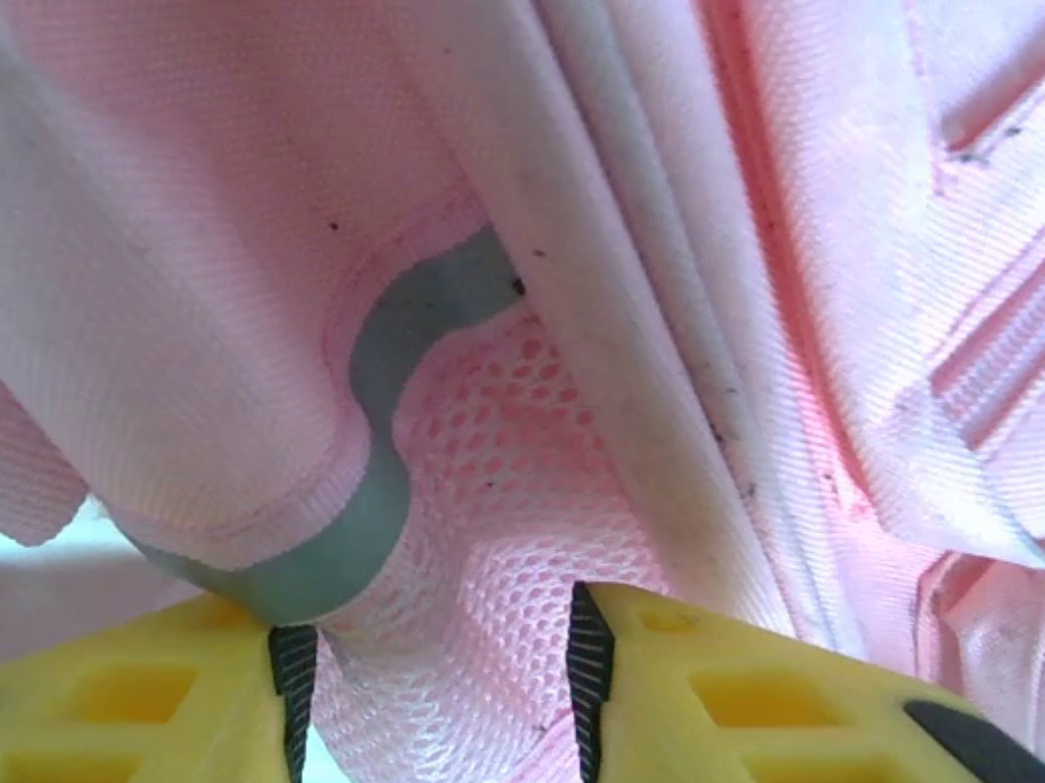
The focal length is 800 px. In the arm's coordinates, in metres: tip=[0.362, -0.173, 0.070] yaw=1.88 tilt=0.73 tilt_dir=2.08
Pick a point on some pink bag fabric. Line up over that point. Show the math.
Pink bag fabric: at (458, 226)
Spot straight below the gripper: (444, 617)
Offset right in the image ≈ 0.002 m
Offset up in the image ≈ 0.047 m
Image right, in the arm's axes = (cos(yaw), sin(yaw)) = (cos(1.88), sin(1.88)) = (-0.304, 0.953)
Image up, in the arm's axes = (-sin(yaw), cos(yaw)) = (-0.953, -0.304)
Move = offset right × image right + offset up × image up = 0.002 × (-0.304, 0.953) + 0.047 × (-0.953, -0.304) = (-0.045, -0.012) m
Goal = tip + move = (0.362, -0.173) + (-0.045, -0.012) = (0.317, -0.185) m
Distance to move = √((-0.045)² + (-0.012)²) = 0.047 m
Lined up already (within 0.02 m)? 0.047 ≥ 0.02, so no
